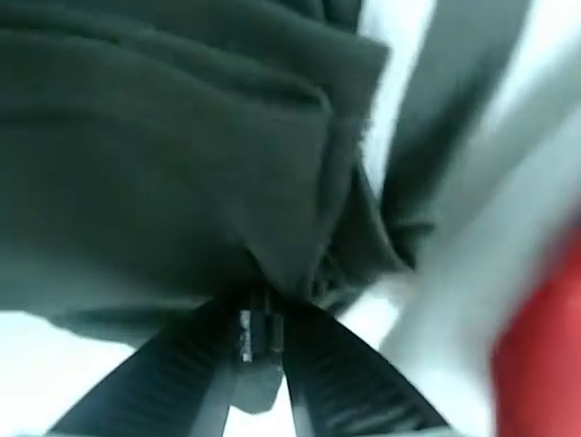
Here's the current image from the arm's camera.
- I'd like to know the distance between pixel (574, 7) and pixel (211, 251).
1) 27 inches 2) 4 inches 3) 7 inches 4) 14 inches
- 2
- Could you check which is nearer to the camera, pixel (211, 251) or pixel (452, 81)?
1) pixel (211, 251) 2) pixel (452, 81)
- 2
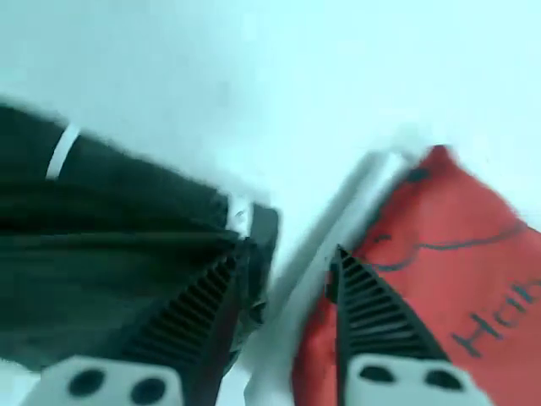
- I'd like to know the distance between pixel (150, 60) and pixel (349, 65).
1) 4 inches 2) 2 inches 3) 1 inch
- 1
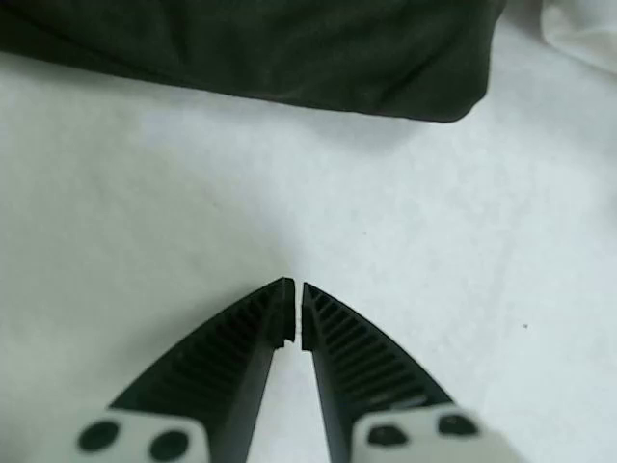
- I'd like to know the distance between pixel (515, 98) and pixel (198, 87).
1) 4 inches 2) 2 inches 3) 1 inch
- 1
